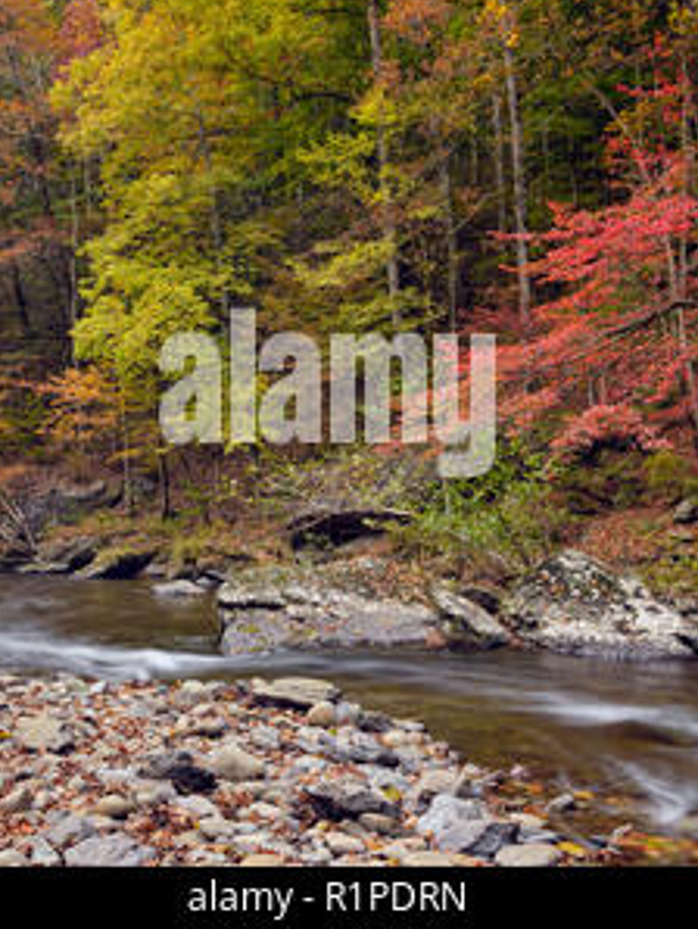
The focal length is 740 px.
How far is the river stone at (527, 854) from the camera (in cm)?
347.7
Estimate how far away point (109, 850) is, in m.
3.268
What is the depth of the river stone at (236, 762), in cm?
441.4
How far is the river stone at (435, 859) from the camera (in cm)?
336.5
